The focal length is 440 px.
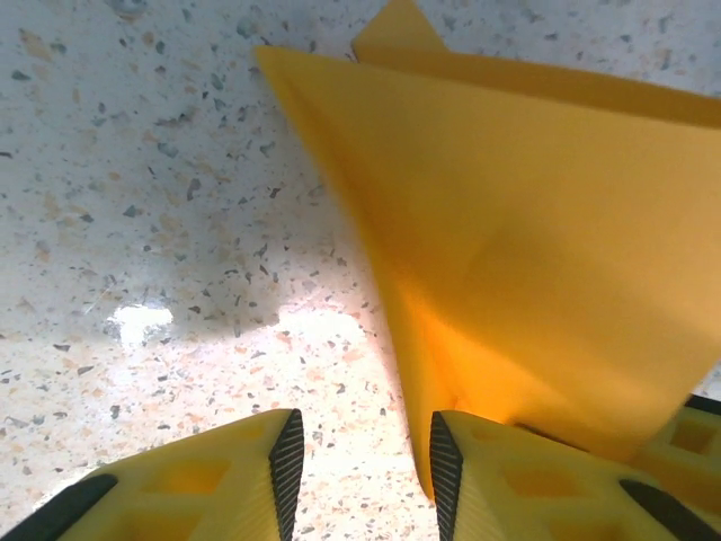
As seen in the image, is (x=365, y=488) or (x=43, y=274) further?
(x=365, y=488)

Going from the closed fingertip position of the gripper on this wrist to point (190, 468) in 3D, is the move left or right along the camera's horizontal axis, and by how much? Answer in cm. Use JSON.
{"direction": "left", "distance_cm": 2.8}

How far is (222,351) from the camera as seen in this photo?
0.112 metres

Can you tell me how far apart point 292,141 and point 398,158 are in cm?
2.3

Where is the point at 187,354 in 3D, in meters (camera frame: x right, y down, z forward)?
(-0.043, 0.021, 0.110)

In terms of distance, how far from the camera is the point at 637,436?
0.107 metres

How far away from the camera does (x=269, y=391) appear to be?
0.121 metres

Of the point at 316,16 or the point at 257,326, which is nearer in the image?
the point at 316,16

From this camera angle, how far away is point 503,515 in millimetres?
54

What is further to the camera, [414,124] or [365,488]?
[365,488]

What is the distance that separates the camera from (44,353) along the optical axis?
0.101 m

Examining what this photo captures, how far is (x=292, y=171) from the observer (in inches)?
3.86

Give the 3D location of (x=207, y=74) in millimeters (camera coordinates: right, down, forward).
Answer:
(-30, -39, 86)

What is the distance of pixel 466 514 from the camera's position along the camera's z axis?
0.212 ft

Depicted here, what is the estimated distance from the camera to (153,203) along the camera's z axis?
0.093m

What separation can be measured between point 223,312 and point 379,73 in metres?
0.065

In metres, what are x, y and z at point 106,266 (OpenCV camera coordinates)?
(-0.056, -0.001, 0.096)

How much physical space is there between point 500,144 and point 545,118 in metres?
0.010

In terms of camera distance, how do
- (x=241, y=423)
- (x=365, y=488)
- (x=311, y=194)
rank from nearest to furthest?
(x=241, y=423) < (x=311, y=194) < (x=365, y=488)

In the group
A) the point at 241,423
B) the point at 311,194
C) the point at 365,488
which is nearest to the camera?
the point at 241,423

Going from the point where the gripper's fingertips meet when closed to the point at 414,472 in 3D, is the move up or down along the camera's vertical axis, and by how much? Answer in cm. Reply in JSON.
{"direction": "down", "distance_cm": 3.5}

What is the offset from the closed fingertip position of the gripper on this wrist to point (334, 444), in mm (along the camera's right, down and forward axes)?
(-9, 19, 42)

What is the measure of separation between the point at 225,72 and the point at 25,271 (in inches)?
2.36

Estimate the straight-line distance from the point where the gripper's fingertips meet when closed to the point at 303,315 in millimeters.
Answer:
34

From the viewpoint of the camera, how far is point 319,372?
122 millimetres

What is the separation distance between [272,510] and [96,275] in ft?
0.212

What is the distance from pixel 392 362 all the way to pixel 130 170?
83 mm
